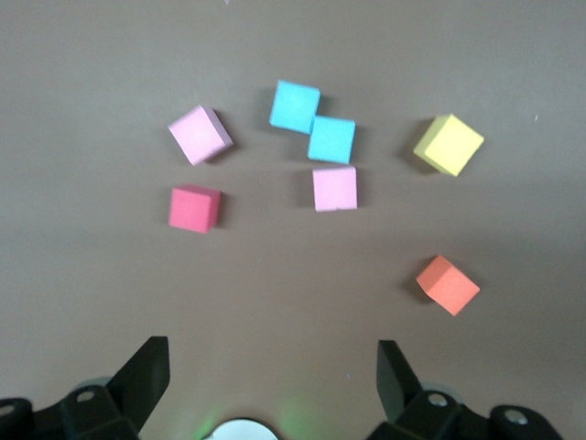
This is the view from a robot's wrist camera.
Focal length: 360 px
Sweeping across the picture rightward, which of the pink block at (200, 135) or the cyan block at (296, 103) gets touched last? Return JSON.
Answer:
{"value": "the cyan block"}
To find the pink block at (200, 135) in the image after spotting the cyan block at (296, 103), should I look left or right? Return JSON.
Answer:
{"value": "left"}
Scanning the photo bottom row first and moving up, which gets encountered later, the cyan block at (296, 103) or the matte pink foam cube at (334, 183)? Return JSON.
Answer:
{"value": "the cyan block"}
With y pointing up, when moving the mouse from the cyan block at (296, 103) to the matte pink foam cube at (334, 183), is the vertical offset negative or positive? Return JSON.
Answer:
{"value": "negative"}
